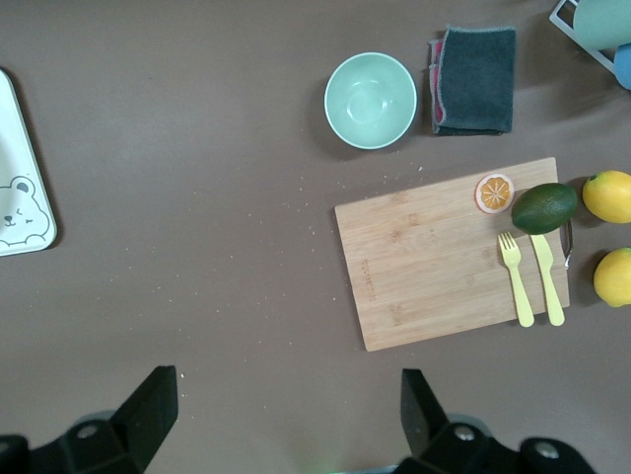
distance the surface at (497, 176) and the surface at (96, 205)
Around 59.9 cm.

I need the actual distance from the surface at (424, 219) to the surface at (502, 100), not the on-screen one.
Around 19.8 cm.

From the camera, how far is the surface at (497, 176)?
It's 55.3 cm away.

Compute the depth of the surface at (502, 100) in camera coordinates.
It's roughly 53.4 cm from the lens.

